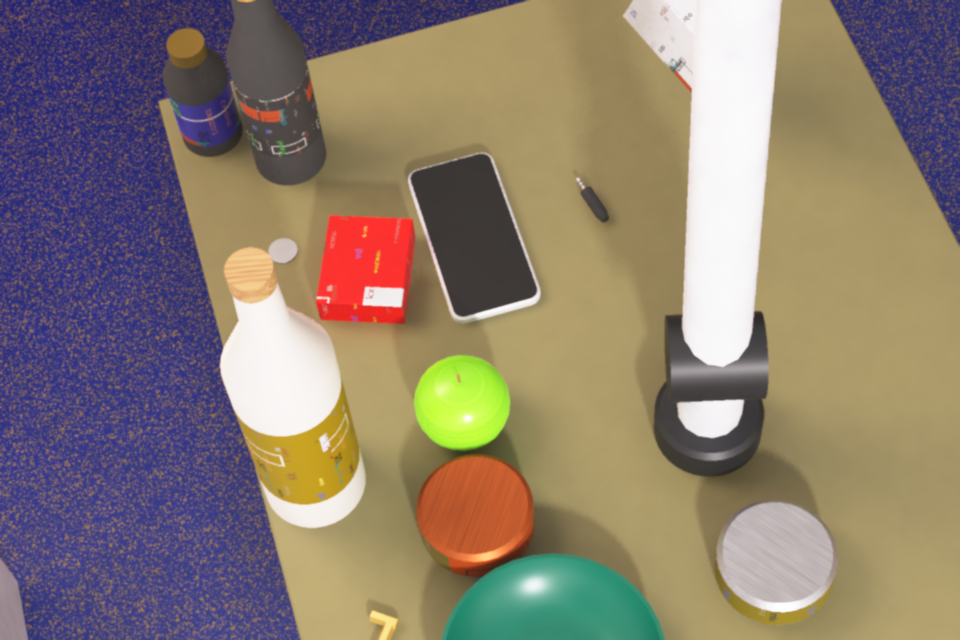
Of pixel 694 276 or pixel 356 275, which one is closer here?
pixel 694 276

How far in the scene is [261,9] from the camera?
134.5 cm

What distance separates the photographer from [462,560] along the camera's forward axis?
1.298m

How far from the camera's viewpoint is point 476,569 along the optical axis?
4.294 ft

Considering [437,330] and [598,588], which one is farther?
[437,330]

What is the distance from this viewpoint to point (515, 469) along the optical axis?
1.331 metres

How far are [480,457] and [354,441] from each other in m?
0.095

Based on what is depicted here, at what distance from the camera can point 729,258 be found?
115.9 centimetres

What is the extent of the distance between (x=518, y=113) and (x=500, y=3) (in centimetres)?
117.5

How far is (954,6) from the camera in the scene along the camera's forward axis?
2621 millimetres

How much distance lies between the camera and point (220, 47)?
266.0 centimetres

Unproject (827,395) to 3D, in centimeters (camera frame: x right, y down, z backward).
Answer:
(26.3, 5.7, -138.3)

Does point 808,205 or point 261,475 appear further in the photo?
point 808,205

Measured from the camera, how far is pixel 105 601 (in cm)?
223.0

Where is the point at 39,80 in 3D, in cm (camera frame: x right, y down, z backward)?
(-63.9, -34.7, -264.8)

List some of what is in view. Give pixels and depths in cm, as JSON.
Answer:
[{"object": "can", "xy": [776, 562], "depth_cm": 127.9}]

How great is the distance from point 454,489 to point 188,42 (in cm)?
41.9

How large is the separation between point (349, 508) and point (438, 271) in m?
0.213
